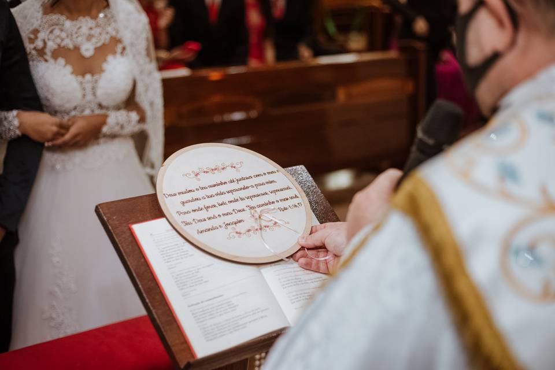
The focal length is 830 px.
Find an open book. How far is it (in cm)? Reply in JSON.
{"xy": [222, 291], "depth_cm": 135.2}
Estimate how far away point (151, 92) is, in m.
2.29
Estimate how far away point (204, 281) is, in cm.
135.7
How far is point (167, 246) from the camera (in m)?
1.38
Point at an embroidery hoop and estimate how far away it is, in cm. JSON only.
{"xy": [218, 251], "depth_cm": 139.3}
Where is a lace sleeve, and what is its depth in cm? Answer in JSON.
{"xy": [122, 124], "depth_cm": 220.8}
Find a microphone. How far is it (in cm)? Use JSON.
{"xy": [434, 133], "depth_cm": 113.7}
